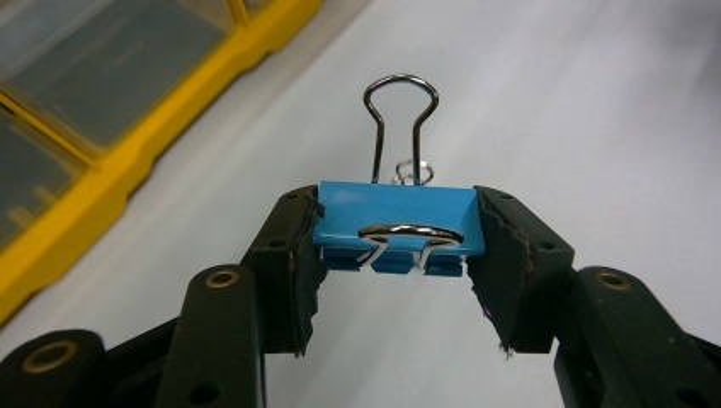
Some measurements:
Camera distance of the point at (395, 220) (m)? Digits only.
0.083
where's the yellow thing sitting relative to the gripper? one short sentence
The yellow case is on the white surface, to the left of and beyond the gripper.
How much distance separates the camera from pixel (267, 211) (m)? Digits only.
0.211
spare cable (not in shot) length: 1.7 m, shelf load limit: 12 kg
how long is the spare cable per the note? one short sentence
The spare cable is 1.7 m long.
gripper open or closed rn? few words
Closed on an object
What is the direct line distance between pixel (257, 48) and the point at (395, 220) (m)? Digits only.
0.197
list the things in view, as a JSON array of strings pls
["blue binder clip", "black gripper fingers", "yellow case with clear compartments", "white surface", "small silver wire loop in the background"]
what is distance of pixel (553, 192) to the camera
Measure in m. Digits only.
0.216
